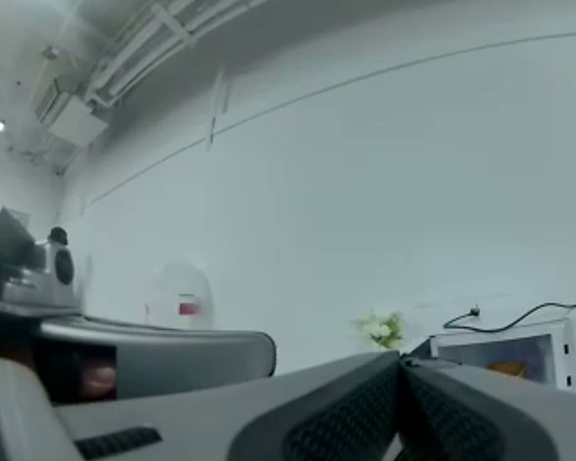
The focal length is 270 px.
Say which is more distant from the camera: point x=418, y=331 or point x=342, y=62. Answer: point x=342, y=62
Say which is more distant from the camera: point x=184, y=113 or point x=395, y=251. Answer: point x=184, y=113
What is the Euclidean distance between point x=418, y=331 and point x=395, y=251? Answer: 0.3 m
